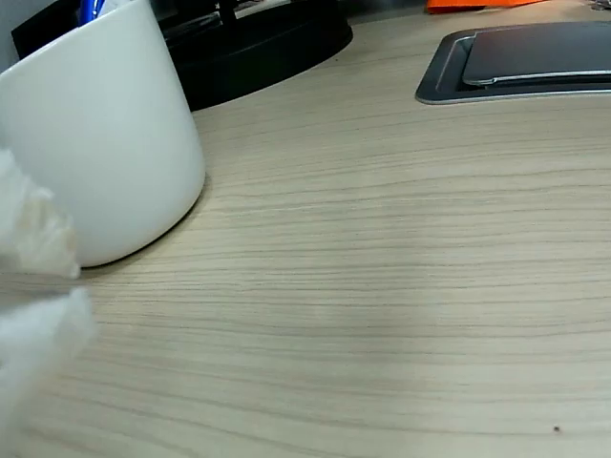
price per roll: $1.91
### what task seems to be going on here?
It's hard to tell, but something white and crumpled like tissue is close to the camera, so it may be getting moved or used to wipe the desk.

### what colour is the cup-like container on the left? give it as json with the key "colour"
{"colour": "white"}

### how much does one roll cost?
One roll costs $1.91.

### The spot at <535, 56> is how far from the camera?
243 mm.

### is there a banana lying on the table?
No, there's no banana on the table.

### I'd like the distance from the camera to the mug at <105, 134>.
172 mm.

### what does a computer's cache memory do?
It keeps frequently used data close to the processor so it can be reached faster.

